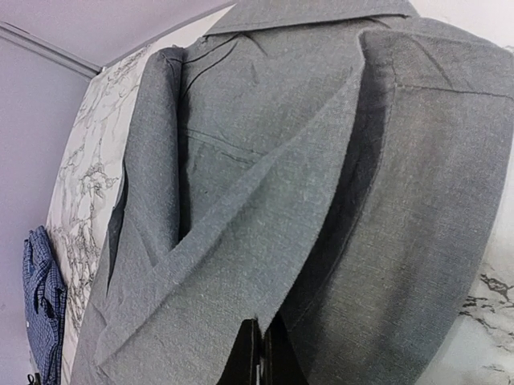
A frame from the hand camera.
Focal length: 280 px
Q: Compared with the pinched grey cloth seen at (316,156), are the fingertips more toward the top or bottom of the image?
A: Bottom.
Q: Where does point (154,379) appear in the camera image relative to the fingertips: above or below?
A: Below.
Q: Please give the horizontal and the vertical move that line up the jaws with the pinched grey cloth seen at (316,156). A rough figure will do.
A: Right by 3 cm, then up by 5 cm.
